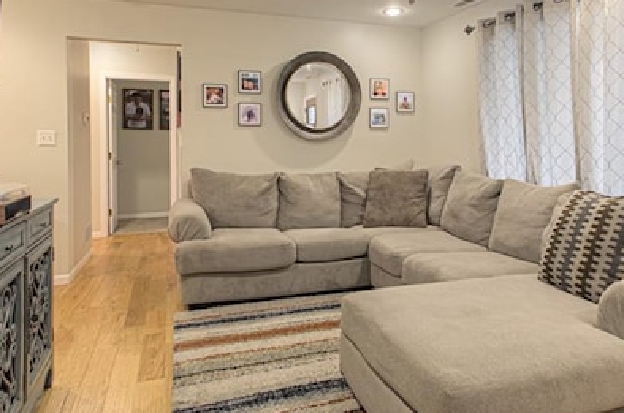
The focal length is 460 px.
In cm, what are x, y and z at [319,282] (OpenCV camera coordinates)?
(7, 56, 356)

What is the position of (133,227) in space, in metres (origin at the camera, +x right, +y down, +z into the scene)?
(-2.44, 0.25, 6.73)

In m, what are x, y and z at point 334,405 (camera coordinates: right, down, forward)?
(0.11, 0.87, 2.12)

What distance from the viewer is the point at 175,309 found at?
3411mm

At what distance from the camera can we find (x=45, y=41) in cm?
376

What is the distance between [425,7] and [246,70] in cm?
172

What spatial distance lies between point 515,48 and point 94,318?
11.6 feet

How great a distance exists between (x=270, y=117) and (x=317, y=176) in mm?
756

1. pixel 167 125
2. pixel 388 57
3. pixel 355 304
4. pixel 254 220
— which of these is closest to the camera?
pixel 355 304

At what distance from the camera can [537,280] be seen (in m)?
2.25

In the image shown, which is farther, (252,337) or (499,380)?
(252,337)

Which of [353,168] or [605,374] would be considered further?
[353,168]

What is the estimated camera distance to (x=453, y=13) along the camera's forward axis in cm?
403

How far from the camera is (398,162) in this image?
4.73 metres

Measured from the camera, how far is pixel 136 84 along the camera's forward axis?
7.15 metres

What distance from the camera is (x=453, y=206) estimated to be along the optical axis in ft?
11.3

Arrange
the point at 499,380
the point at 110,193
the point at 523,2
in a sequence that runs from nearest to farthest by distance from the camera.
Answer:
the point at 499,380 < the point at 523,2 < the point at 110,193

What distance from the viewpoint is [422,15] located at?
13.5ft

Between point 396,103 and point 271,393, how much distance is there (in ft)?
10.7

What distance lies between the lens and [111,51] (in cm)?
591

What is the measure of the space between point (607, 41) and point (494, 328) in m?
1.94

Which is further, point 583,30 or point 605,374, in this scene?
point 583,30

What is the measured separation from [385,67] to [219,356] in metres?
3.22
